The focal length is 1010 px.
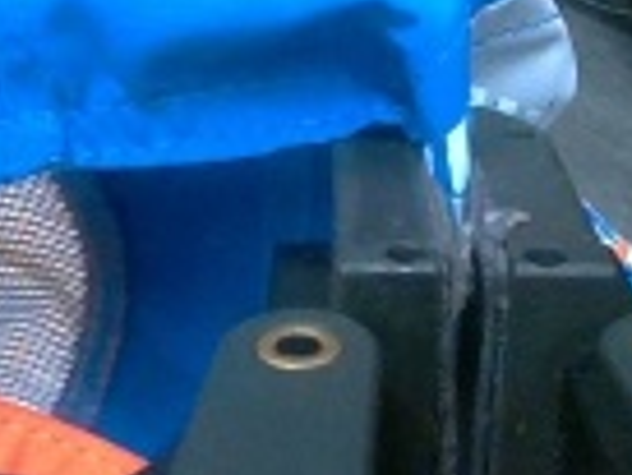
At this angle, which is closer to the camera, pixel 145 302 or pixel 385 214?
pixel 385 214

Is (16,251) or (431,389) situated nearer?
(431,389)

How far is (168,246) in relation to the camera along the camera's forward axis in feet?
0.572

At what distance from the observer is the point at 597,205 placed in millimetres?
1510

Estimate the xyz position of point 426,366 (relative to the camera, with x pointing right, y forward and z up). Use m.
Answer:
(0.009, 0.081, -0.010)

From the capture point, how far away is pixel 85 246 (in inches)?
6.87

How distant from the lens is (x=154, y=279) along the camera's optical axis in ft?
0.580

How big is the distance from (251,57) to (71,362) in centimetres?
9.8

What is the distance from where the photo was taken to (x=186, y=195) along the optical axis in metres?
0.170

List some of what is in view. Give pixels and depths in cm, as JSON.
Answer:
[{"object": "cap", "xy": [53, 11], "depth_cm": 9.5}]

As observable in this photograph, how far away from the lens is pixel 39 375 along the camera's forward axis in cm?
17.7

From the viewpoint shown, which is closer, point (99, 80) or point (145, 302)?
point (99, 80)

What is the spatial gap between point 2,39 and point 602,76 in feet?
5.869

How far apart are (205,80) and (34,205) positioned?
0.079 metres

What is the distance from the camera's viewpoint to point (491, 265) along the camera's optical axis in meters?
0.082

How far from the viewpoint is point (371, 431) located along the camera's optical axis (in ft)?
0.207

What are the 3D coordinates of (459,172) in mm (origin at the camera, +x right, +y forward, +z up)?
(14, 97, 6)

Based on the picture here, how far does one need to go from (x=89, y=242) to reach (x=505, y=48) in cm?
8.2
